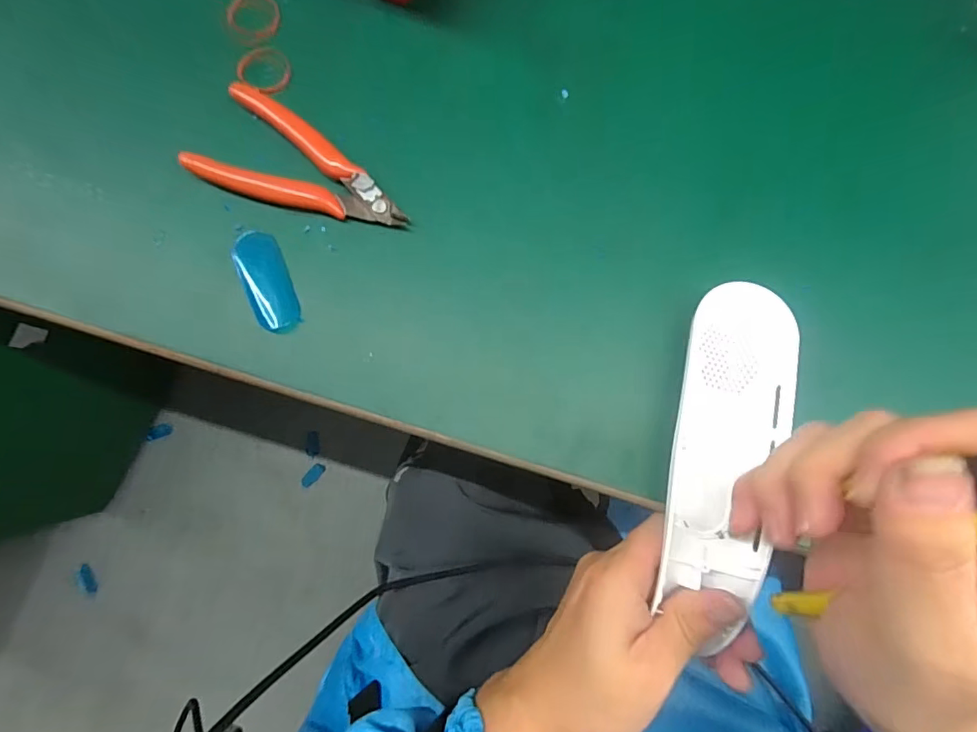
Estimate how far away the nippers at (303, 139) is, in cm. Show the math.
Edges: (234, 100), (404, 214)
True span ≈ 11.1 cm
Span in the image = √((404 − 234)² + (214 − 100)²) = 205 px
Focal length ≈ 490 px
Depth = focal length × true span / span in the image = 490 × 11.1 / 205 = 26.5 cm
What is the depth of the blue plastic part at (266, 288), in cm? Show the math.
Edges: (247, 231), (286, 332)
True span ≈ 5.9 cm
Span in the image = √((286 − 247)² + (332 − 231)²) = 108 px
Depth = focal length × true span / span in the image = 490 × 5.9 / 108 = 26.8 cm
